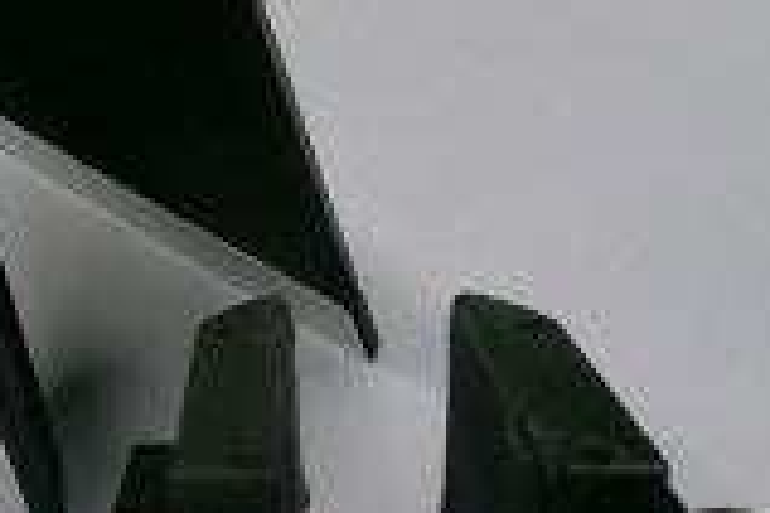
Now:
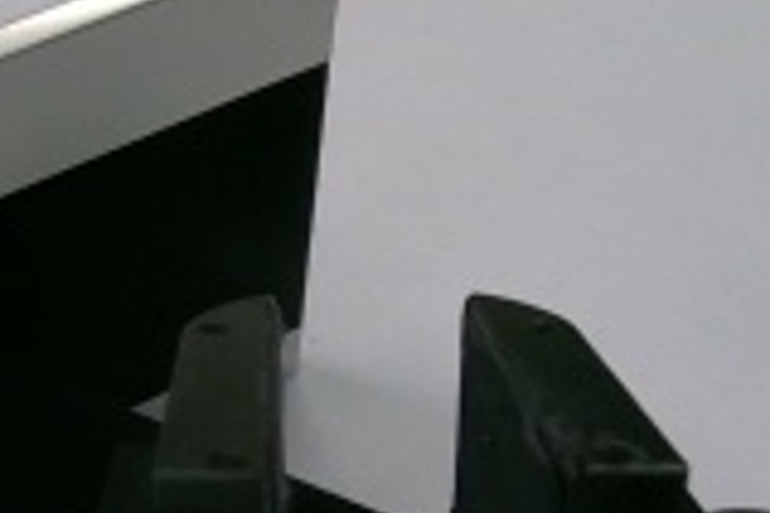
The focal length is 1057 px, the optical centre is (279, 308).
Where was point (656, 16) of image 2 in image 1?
out of view
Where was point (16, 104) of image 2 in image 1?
moved
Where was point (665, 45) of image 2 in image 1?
out of view
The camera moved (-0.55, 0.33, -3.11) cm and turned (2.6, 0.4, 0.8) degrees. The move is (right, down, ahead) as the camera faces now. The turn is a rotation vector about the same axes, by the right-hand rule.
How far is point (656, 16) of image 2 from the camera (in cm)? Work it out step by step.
In image 1: out of view, so can't triangulate
Depth ≈ 39.4 cm
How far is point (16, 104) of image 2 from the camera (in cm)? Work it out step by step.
In image 1: it moved, so can't triangulate
Depth ≈ 17.5 cm
